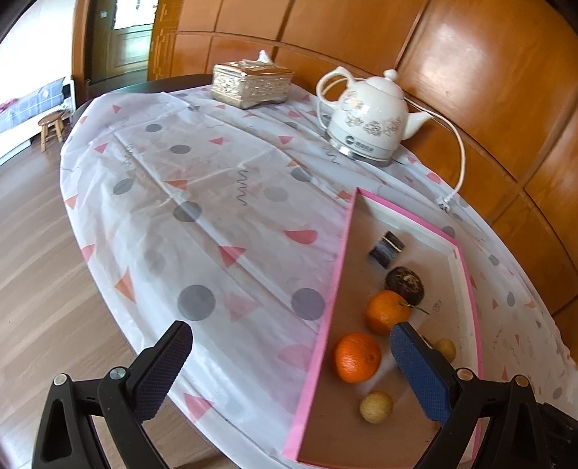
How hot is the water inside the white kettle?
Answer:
Can't tell from the photo.
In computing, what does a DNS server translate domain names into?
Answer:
IP addresses
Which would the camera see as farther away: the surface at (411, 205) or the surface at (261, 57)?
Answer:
The surface at (261, 57).
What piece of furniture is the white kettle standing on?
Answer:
Table
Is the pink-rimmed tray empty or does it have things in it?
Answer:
It has several things in it.
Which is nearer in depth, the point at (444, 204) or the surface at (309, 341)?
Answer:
The surface at (309, 341).
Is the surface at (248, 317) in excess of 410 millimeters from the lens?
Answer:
No.
